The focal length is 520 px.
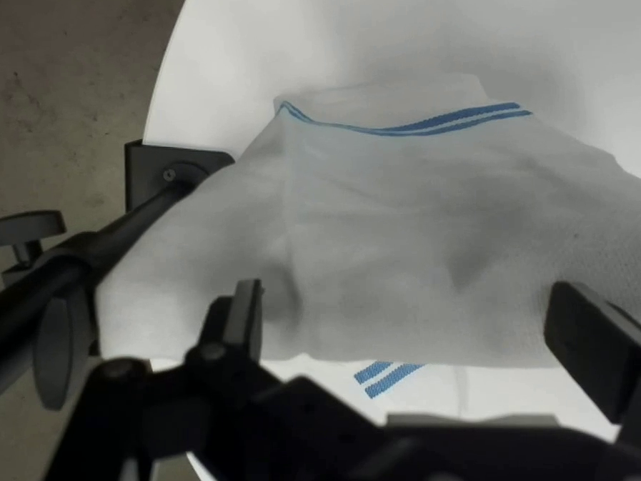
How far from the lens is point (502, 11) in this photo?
0.367 meters

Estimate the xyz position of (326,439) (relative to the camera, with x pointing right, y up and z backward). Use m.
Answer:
(0.001, -0.032, -0.084)

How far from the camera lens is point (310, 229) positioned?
0.596 ft

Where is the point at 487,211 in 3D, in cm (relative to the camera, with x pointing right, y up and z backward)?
(5.8, 1.0, -18.4)

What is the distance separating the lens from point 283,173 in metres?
0.208

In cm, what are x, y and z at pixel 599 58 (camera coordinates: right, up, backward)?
(19.4, 12.7, -37.3)

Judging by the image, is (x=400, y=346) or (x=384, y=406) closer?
(x=400, y=346)

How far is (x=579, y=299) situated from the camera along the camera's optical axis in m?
0.148

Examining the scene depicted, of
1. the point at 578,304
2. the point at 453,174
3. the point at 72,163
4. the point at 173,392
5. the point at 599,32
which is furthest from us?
the point at 72,163

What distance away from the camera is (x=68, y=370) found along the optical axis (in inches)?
6.16

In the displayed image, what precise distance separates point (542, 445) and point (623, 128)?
1.192ft

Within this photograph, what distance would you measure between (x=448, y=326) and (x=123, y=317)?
4.07 inches

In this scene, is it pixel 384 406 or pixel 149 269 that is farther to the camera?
pixel 384 406

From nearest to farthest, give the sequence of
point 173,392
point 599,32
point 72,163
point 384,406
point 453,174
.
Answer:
1. point 173,392
2. point 453,174
3. point 599,32
4. point 384,406
5. point 72,163

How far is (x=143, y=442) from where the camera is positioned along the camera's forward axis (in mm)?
95

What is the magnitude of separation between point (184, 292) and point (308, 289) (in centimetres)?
4.1

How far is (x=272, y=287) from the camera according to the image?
0.170m

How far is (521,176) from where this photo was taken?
19.7 cm

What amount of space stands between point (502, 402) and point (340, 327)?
34.8 centimetres

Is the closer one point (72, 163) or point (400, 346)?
point (400, 346)

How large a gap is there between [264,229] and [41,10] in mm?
1148

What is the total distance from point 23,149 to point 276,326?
1.200 metres

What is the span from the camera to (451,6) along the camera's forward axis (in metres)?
0.368
